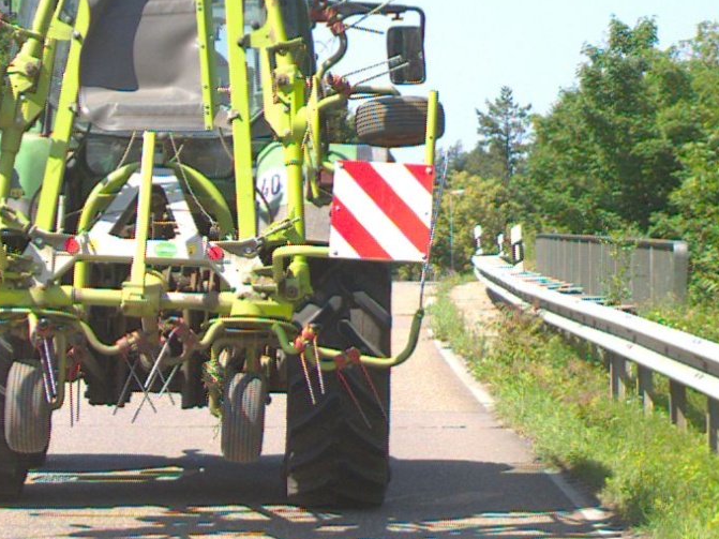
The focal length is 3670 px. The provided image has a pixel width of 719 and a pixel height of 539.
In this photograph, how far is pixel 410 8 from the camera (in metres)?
15.8

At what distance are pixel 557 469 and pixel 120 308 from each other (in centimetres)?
578

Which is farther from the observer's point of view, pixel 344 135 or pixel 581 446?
pixel 581 446

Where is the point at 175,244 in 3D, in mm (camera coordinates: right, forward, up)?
(-892, 17706, 121)

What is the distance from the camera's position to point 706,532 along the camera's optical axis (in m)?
16.2

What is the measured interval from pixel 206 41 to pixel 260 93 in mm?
786

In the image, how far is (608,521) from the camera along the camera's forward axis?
17.8 metres

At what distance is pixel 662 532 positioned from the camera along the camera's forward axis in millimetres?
16884

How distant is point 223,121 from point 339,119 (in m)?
0.94

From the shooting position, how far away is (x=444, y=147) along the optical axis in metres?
15.8

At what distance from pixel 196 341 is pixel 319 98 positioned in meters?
2.04

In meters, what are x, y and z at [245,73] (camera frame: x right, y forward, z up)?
(-0.47, 15.15, 0.81)

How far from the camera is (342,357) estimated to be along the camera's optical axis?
1616 centimetres

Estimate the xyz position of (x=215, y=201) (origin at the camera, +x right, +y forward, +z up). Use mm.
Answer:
(-678, 17387, 320)

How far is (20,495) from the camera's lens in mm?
17409

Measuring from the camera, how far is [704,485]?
1859cm

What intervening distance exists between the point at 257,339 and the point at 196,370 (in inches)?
13.5

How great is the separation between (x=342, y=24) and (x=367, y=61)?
21cm

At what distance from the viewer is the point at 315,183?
17.1 meters
